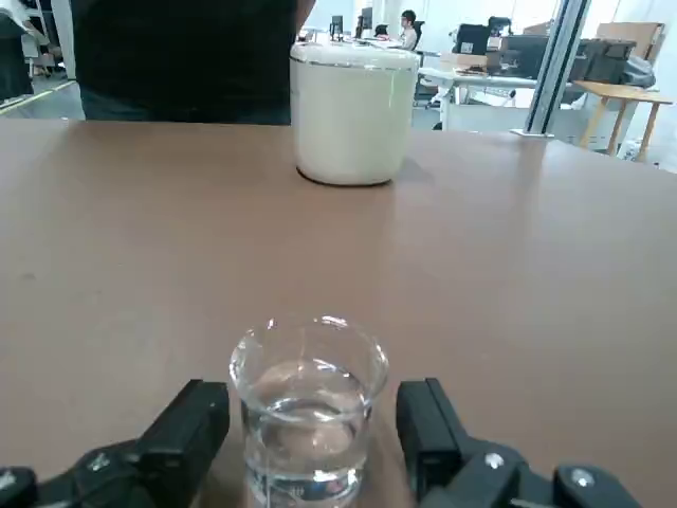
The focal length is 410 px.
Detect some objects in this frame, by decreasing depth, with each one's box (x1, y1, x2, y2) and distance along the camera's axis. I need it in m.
black computer monitor: [362, 7, 372, 30], 5.704 m
black computer monitor: [329, 15, 344, 40], 5.528 m
white desk: [419, 67, 635, 150], 2.926 m
black computer monitor: [501, 35, 549, 79], 2.406 m
cardboard box: [440, 52, 488, 70], 2.384 m
black computer monitor: [454, 24, 490, 55], 2.313 m
wooden stool: [574, 80, 673, 162], 2.091 m
white cylindrical container: [291, 43, 418, 185], 0.406 m

